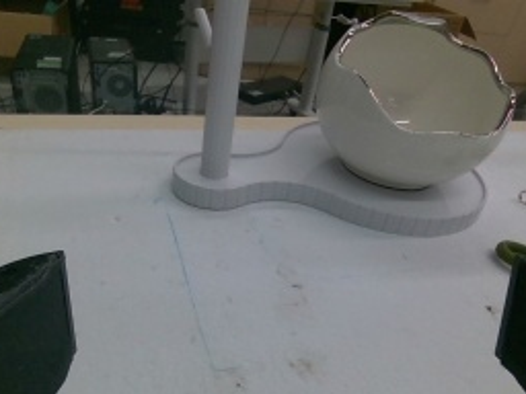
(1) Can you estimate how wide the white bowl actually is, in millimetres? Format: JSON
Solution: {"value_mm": 125}
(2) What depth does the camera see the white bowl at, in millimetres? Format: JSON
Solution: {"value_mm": 368}
